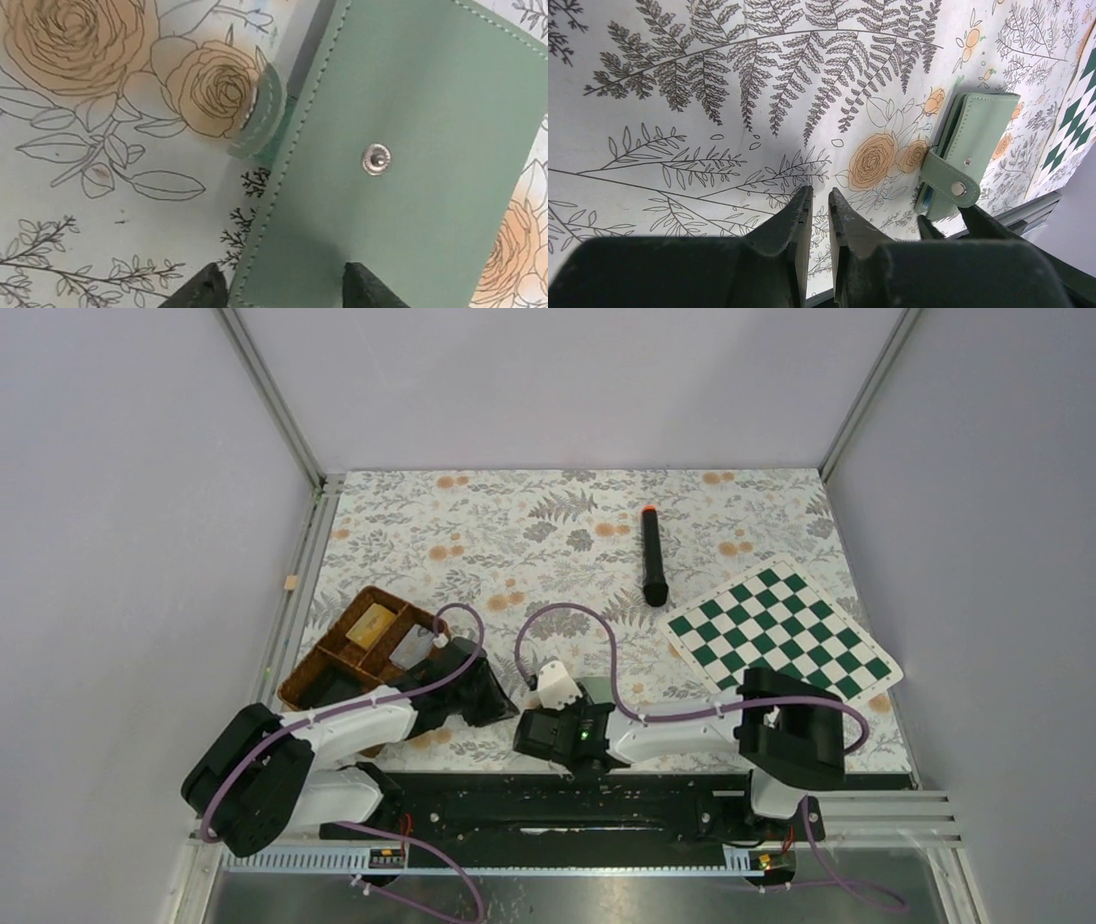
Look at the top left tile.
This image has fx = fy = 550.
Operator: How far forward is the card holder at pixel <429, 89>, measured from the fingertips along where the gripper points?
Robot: Approx. 43 mm
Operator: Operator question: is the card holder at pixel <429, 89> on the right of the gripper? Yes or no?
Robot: Yes
